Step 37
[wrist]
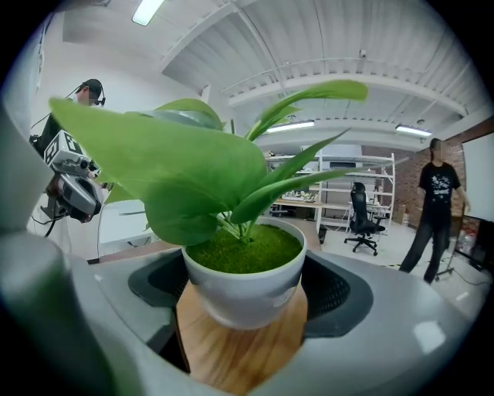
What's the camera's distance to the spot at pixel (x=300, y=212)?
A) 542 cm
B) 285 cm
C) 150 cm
B
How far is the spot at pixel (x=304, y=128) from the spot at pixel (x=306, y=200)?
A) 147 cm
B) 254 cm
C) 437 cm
B
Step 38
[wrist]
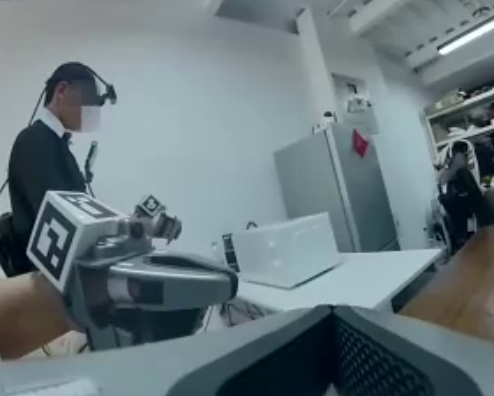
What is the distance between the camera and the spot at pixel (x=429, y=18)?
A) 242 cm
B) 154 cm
A
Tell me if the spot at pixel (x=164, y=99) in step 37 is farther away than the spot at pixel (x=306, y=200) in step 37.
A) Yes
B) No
B
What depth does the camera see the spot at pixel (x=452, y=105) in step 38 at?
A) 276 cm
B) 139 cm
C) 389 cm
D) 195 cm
A
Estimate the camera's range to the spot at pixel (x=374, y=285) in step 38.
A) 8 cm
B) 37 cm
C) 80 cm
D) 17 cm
C
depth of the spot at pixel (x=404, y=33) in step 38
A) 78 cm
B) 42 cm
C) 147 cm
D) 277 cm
D
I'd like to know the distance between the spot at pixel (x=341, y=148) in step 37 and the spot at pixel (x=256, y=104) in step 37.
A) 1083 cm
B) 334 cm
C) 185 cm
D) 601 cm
B
